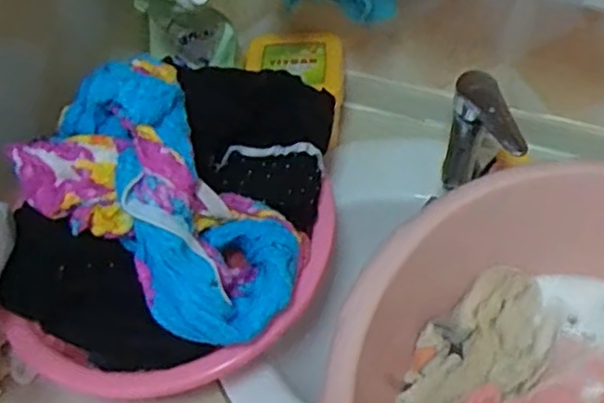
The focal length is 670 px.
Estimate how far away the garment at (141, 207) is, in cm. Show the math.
Edge pixels: (69, 103), (270, 323)
Actual size ≈ 25.5 cm
Apparent size = √((270 − 69)² + (323 − 103)²) = 298 px
Depth = focal length × actual size / apparent size = 670 × 25.5 / 298 = 57.3 cm
